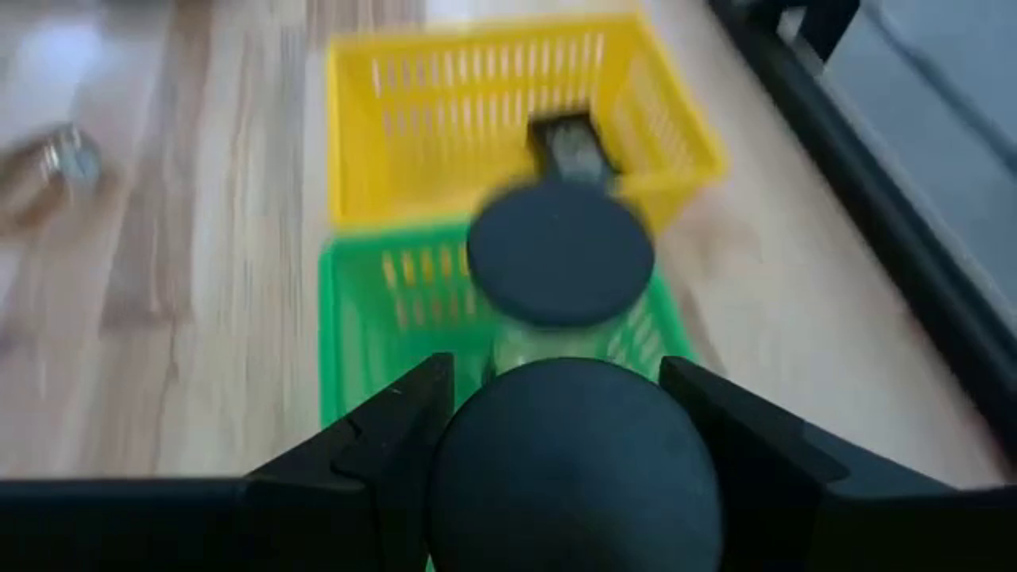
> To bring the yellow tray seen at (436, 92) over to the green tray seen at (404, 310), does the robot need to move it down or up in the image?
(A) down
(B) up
(A) down
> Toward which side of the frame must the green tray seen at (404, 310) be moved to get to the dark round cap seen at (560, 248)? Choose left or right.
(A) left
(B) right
(B) right
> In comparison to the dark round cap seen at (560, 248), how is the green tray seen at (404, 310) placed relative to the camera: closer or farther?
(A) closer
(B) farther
(B) farther
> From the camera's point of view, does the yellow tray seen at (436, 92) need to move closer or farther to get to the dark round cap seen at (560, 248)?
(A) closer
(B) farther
(A) closer
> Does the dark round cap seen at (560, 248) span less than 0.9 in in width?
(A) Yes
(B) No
(B) No
